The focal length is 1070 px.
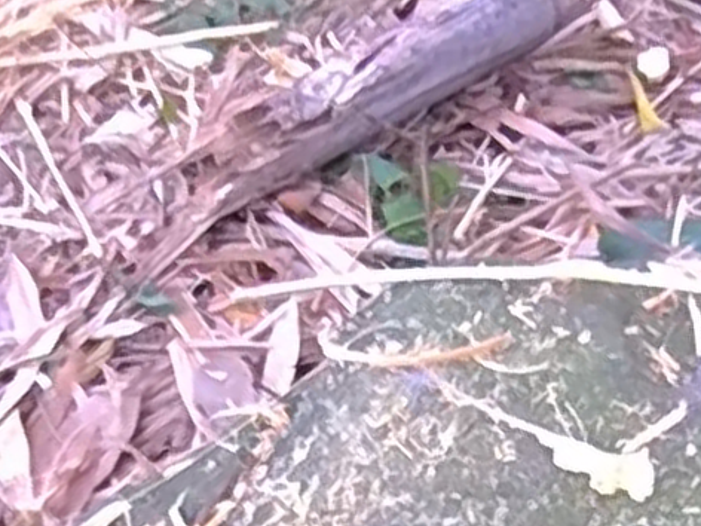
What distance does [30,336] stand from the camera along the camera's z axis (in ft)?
3.090

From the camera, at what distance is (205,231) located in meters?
1.011

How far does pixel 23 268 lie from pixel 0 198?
0.729ft

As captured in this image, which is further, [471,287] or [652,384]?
[471,287]

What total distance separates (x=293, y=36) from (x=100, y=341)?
1.565 ft

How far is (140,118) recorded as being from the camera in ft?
3.914

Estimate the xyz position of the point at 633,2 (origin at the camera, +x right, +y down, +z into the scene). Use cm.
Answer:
(39.2, -36.1, 148.1)

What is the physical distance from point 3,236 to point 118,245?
0.160 m

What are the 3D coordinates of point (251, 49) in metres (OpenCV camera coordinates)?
(-0.114, -0.246, 1.261)

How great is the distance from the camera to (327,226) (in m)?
1.049

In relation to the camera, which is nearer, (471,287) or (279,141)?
(471,287)

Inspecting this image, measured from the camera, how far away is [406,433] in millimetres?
449

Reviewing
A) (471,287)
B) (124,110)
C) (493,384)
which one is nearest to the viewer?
(493,384)

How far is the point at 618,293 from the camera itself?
52.1 centimetres

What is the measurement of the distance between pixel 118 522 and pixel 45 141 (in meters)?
0.798

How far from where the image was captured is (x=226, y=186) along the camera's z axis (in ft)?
3.483

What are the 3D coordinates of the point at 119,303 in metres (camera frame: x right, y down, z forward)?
(-0.202, 0.036, 0.950)

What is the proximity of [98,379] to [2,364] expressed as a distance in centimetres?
8.7

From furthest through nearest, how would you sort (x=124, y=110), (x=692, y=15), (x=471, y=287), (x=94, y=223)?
(x=692, y=15), (x=124, y=110), (x=94, y=223), (x=471, y=287)

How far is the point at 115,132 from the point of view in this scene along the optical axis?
1.193 meters

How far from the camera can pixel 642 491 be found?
416 millimetres

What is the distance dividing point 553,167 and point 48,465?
0.545 m

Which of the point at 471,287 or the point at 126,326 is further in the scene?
the point at 126,326
